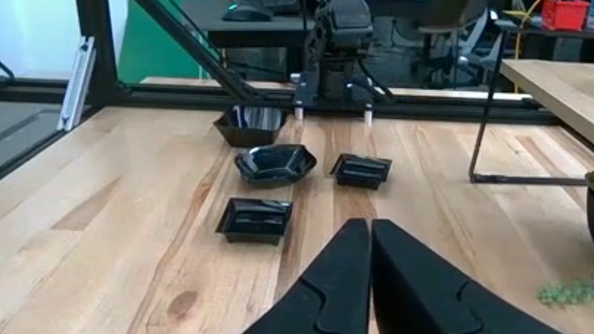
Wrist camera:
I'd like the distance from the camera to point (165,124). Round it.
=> Roughly 69 cm
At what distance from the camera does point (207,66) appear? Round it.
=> Roughly 71 cm
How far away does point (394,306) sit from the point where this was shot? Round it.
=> Roughly 8 cm
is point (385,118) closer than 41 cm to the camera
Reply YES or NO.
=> NO
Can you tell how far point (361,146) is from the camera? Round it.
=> Roughly 63 cm
